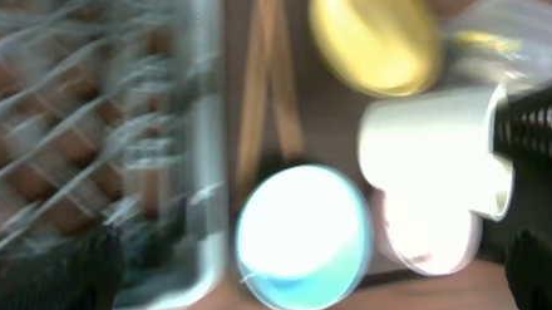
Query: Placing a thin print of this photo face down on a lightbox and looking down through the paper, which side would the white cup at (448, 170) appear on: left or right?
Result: left
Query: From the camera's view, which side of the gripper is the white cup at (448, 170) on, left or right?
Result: right
